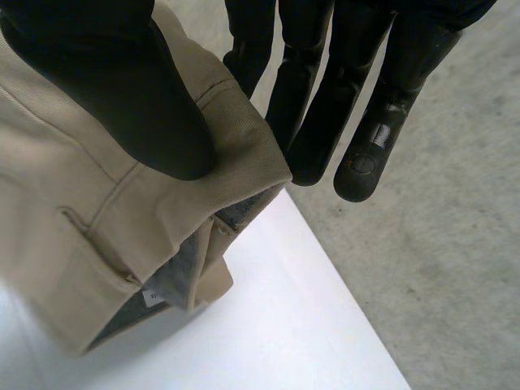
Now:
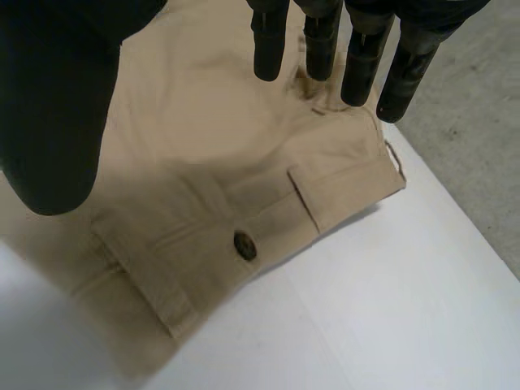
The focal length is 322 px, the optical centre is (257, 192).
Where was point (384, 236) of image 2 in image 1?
[231, 345]
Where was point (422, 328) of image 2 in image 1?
out of view
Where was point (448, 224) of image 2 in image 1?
[323, 306]
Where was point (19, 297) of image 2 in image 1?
out of view
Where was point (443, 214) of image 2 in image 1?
[319, 295]
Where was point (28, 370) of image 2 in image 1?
out of view
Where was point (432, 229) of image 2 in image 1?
[300, 318]
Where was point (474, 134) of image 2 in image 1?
[355, 214]
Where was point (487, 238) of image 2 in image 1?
[366, 312]
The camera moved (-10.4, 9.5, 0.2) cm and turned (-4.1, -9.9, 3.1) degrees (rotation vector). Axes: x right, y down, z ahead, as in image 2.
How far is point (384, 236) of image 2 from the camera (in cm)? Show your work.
Same point in image 1: (231, 345)
Lens distortion: small
Without the rotation = (231, 345) rotated by (4.1, 9.9, -3.1) degrees = (294, 318)
Parallax in x = 294 - 384 = -90 px
Pixels from centre = 294 - 257 = 37 px
Depth = (focal length * move right - pixels from centre * move ahead) / parallax = (322 * (-10.4) - 37 * 0.2) / (-90) = (-3348.8 - 7.4) / (-90) = -3356.2 / (-90) = 37.3 cm
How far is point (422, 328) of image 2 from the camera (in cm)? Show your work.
Same point in image 1: out of view, so can't triangulate
Depth by eye ~ 31.0 cm
